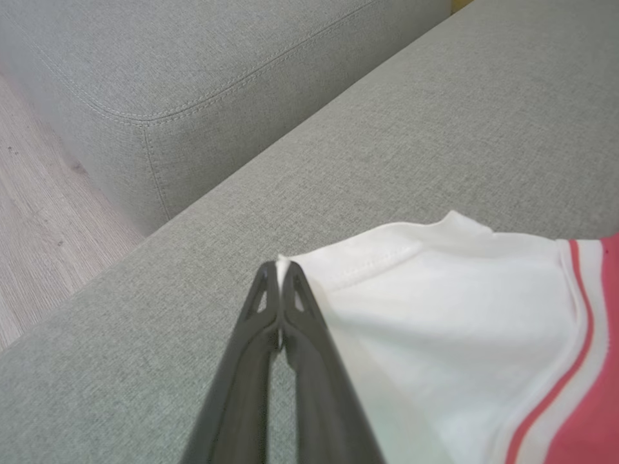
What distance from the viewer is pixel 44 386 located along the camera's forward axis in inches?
5.49

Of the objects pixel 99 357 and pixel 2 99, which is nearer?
pixel 99 357

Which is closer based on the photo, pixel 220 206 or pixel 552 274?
pixel 552 274

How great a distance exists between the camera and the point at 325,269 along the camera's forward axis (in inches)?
6.02

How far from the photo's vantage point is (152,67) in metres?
0.297

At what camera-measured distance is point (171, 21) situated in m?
0.321

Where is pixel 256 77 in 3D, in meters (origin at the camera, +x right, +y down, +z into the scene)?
(-0.055, -0.159, 0.325)

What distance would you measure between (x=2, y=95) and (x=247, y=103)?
946 mm

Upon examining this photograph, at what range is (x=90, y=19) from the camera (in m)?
0.326

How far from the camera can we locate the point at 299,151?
22.7 centimetres

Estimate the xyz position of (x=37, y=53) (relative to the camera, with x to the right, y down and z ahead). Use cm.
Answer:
(-31.4, -20.9, 33.1)

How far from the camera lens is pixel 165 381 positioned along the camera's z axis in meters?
0.139

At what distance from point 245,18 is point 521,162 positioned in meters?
0.300

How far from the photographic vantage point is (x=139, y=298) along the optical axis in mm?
166

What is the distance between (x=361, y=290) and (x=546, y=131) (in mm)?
177

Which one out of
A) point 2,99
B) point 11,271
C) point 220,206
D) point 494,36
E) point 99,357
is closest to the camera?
point 99,357

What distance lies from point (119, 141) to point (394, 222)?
27.0cm

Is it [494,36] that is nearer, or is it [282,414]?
[282,414]

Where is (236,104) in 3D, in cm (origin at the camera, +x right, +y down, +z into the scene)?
(-7.3, -12.9, 31.7)

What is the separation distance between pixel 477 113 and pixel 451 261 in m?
0.134

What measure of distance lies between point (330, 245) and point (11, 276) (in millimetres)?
682

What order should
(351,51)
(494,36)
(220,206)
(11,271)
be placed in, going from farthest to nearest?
1. (11,271)
2. (351,51)
3. (494,36)
4. (220,206)

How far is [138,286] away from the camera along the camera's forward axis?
0.562ft
